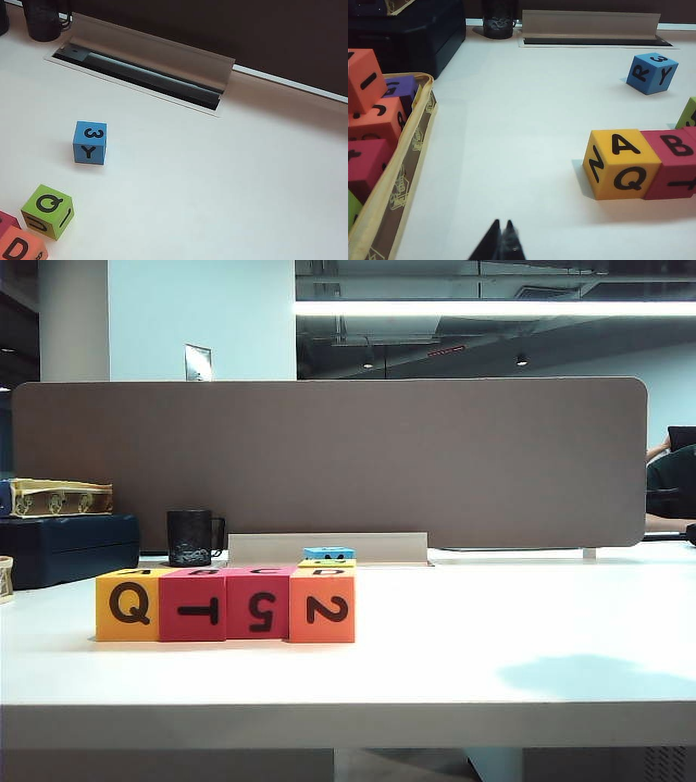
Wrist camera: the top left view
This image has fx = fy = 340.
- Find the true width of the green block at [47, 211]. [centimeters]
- Approx. 6.9 cm.
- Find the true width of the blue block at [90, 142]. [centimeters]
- Approx. 5.3 cm.
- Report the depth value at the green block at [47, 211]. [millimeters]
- Approx. 473 mm.
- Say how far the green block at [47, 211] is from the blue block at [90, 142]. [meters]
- Approx. 0.139 m.
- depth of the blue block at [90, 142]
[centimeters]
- Approx. 55.1 cm.
